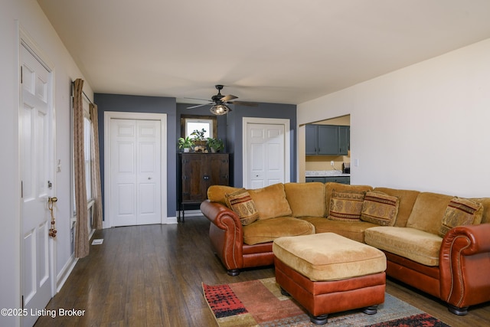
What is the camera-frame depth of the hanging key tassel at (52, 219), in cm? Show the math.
Edges: (52, 196), (52, 238)
Actual span across the line of sight ~ 36.4 cm
Span in the image = 238 - 196 = 42 px
Focal length ~ 310 px
Depth = focal length * actual span / span in the image = 310 * 36.4 / 42 = 268.7 cm
